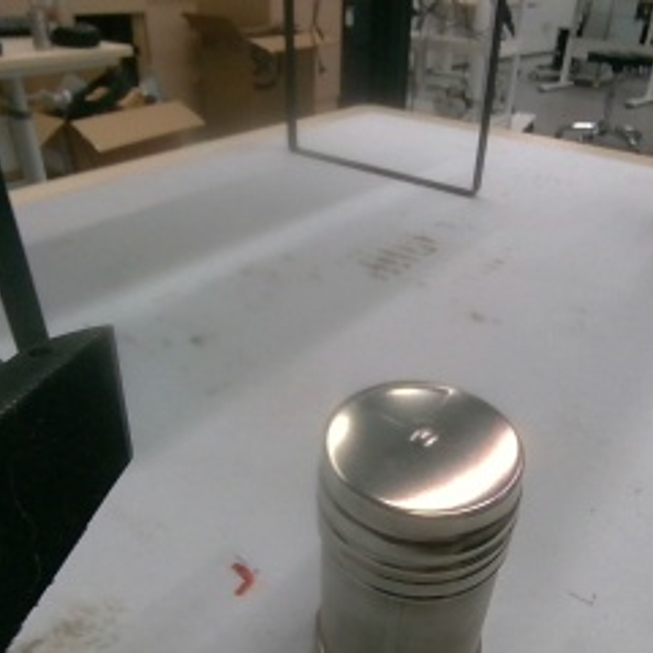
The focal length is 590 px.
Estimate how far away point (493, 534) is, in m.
0.111
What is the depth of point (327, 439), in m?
0.117
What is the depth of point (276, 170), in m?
0.524
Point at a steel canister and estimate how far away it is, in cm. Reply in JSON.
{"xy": [420, 466], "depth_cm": 11.2}
